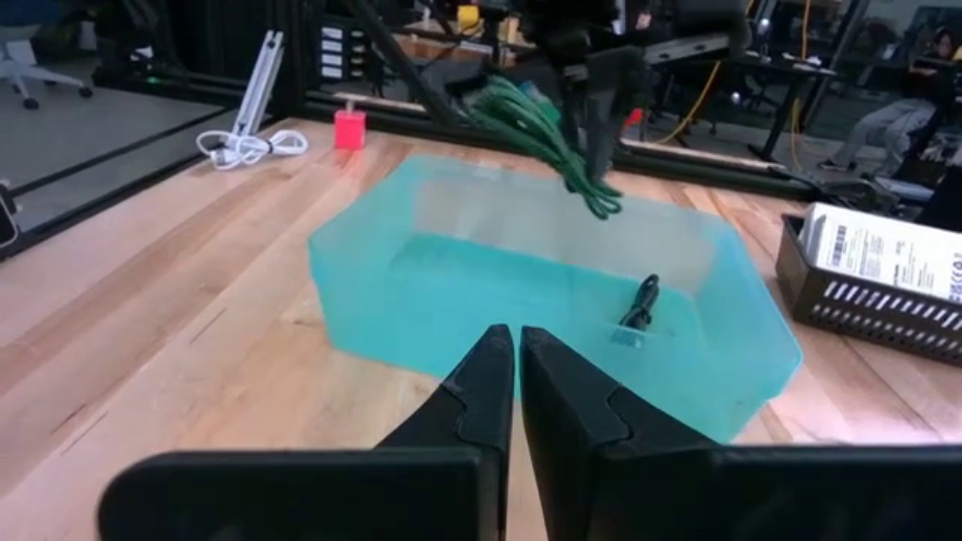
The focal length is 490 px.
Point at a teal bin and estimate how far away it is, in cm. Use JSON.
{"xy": [466, 248], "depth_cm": 41.7}
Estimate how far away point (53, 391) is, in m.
0.233
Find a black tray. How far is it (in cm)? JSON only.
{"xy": [907, 320], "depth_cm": 35.1}
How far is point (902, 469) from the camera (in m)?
0.035
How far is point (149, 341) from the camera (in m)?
0.270
